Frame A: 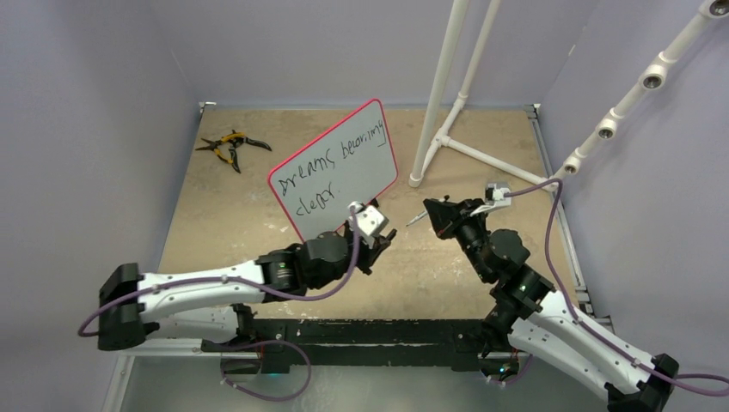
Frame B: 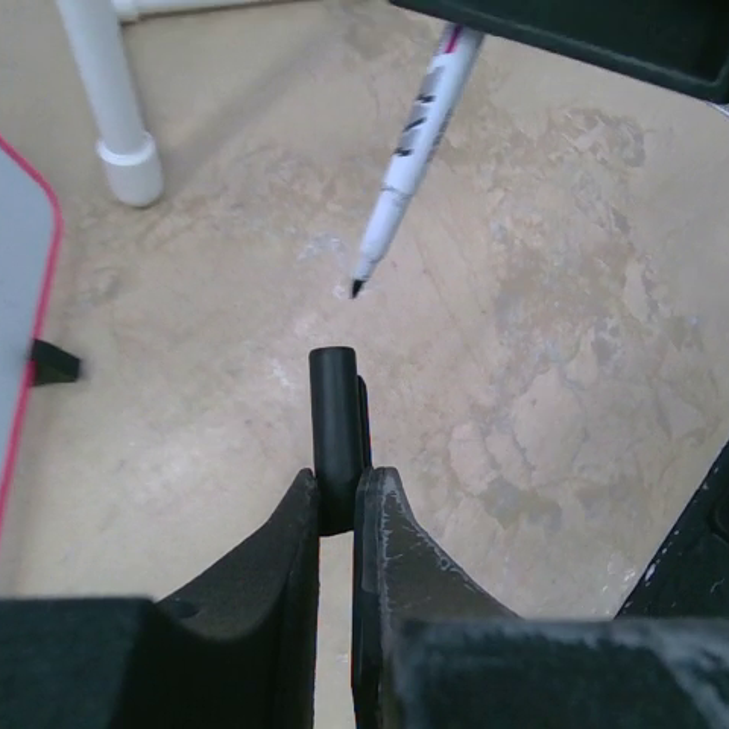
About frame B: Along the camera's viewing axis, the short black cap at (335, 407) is 144 mm out.
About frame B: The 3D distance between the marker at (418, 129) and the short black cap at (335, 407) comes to 78 mm.
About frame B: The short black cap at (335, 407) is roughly 12 mm across.
